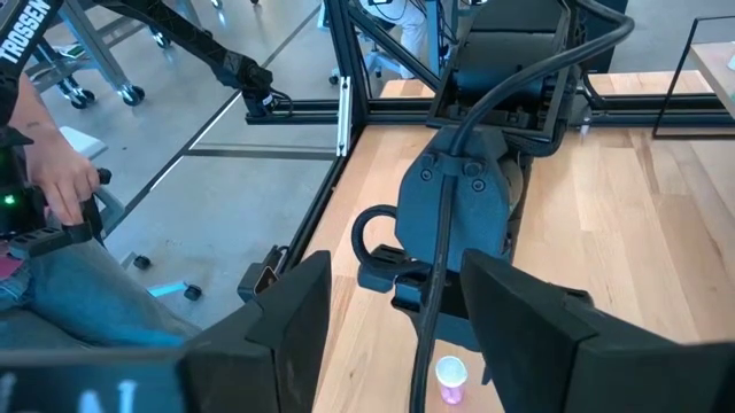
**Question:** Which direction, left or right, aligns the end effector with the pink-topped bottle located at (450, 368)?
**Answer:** right

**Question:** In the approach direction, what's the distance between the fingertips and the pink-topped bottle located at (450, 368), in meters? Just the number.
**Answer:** 0.172

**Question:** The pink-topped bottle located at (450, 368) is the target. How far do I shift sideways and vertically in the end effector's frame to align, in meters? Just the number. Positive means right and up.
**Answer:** [0.069, -0.209]

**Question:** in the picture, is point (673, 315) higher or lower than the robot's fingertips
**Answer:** lower

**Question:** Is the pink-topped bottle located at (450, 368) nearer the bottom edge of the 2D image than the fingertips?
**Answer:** yes

